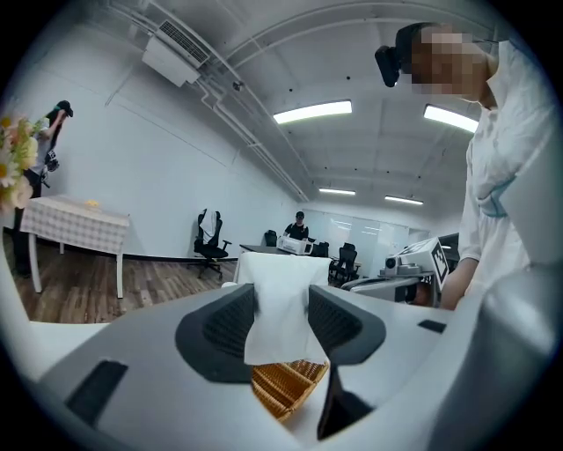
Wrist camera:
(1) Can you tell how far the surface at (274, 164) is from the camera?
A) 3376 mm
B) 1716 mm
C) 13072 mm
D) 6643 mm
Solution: A
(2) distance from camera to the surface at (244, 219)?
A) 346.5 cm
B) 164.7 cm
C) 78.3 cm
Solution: A
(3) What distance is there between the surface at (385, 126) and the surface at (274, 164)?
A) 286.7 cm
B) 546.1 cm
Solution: A
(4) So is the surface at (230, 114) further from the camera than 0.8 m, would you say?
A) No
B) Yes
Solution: B
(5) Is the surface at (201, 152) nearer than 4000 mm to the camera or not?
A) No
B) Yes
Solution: B
